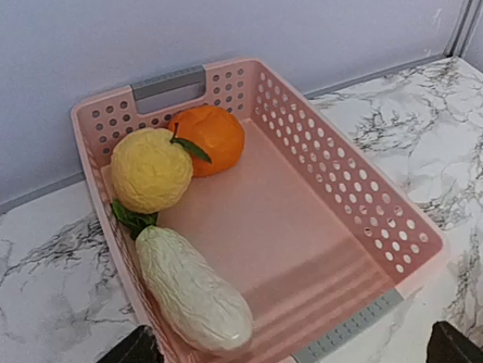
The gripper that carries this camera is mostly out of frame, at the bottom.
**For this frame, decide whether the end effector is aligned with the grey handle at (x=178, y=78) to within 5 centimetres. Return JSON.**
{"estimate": false}

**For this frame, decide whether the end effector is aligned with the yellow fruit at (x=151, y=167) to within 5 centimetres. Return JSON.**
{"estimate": false}

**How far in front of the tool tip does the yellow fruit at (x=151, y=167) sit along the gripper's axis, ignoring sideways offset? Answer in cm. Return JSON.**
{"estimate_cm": 18.7}

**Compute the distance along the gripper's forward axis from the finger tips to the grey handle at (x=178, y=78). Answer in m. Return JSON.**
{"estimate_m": 0.297}

